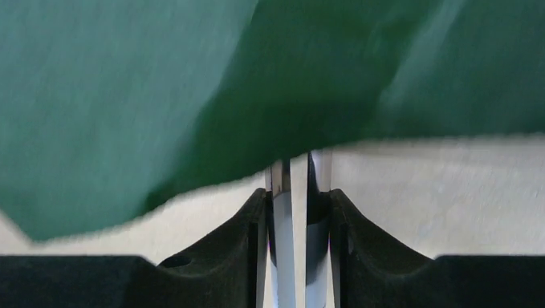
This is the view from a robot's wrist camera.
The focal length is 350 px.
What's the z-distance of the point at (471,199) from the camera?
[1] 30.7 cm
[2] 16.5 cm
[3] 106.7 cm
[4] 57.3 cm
2
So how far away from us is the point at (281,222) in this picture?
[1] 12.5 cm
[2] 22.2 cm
1
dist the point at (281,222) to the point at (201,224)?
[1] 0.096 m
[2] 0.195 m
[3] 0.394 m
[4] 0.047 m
1
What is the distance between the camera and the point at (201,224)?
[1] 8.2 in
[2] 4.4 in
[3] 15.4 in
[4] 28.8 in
1
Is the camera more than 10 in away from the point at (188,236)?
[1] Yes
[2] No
2
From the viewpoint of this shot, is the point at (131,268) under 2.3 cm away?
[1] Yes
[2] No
2
